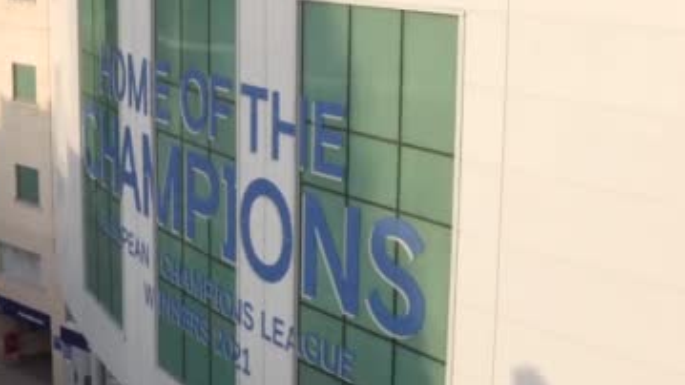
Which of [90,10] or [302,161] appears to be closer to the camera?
[302,161]

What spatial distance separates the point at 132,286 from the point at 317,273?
749 cm

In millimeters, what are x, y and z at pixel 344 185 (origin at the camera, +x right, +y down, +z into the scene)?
(24, -90, 18607)

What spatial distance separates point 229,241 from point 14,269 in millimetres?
19297

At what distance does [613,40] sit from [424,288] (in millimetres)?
4316

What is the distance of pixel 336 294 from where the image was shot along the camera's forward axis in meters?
19.1

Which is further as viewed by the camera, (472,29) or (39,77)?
(39,77)

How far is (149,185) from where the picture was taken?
24140 millimetres

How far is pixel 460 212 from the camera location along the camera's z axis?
1695 cm

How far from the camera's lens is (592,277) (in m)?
15.7

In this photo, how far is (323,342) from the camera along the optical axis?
19642 millimetres

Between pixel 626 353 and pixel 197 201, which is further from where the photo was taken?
pixel 197 201

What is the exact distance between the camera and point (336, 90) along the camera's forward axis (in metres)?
18.5

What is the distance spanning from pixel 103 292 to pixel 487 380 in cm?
1324

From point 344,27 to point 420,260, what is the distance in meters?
3.27

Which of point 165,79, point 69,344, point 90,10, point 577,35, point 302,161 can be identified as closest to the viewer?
point 577,35

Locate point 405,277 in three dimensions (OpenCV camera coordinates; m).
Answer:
(0.81, 1.10, 17.87)

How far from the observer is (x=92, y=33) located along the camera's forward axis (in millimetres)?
27210

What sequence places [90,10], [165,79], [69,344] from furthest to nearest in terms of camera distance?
[69,344], [90,10], [165,79]

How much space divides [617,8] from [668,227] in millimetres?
2395

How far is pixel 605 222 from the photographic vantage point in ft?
50.7

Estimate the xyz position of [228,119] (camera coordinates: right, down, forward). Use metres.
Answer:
(-1.76, -1.13, 21.11)

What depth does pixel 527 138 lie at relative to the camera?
1609 cm
